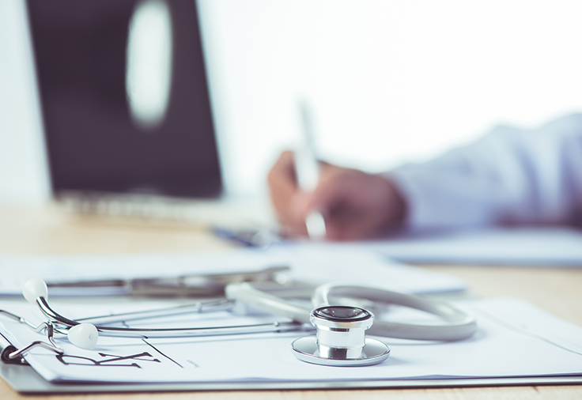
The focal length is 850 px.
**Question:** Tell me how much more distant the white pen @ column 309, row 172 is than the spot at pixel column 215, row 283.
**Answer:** 0.31 m

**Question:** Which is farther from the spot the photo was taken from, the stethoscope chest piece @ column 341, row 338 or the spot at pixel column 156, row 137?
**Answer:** the spot at pixel column 156, row 137

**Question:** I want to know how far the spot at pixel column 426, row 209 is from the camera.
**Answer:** 0.77 m

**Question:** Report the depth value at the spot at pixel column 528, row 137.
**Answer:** 0.83 m

